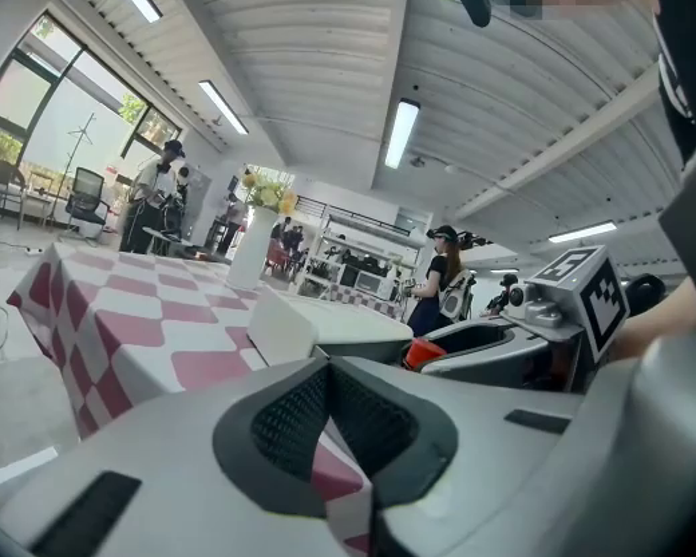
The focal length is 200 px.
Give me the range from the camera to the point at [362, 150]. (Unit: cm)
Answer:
Depth: 290.4 cm.
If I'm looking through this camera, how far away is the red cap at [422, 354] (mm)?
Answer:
Somewhere near 161 mm.
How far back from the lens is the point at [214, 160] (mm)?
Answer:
Around 3638 mm.
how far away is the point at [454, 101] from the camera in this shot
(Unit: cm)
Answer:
Its depth is about 149.5 cm.
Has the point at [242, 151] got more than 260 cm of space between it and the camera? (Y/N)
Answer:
Y
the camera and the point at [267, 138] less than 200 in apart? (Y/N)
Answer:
Y
